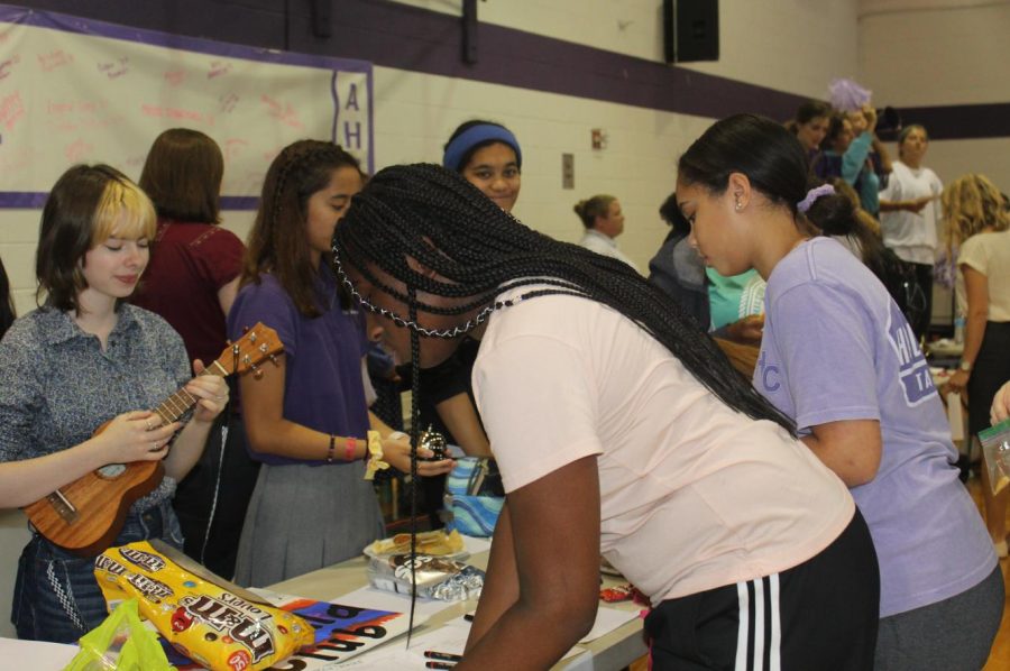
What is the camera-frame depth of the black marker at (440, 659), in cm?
190.5
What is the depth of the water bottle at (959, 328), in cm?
751.6
